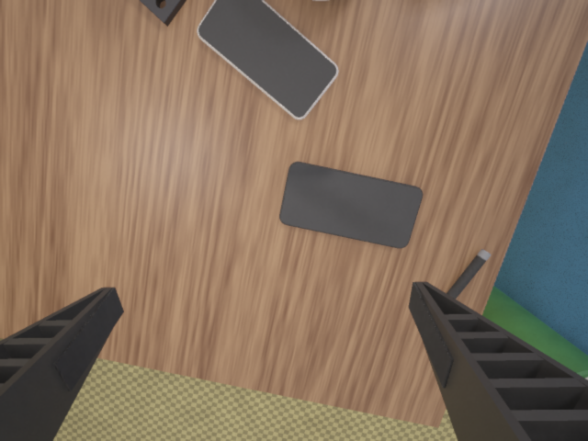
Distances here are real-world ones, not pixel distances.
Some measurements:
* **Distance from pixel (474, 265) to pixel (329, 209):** 7.3 in
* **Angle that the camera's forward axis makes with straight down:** 13°
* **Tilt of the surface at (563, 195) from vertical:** 0°
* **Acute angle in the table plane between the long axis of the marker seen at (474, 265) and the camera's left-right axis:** 59°
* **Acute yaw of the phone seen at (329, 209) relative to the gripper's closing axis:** 13°
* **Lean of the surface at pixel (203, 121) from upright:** 90°
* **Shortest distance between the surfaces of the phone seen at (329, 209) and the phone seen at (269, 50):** 1.8 in
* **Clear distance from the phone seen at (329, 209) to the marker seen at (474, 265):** 3.1 in
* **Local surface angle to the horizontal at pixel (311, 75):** 0°
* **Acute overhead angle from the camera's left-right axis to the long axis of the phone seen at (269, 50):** 39°
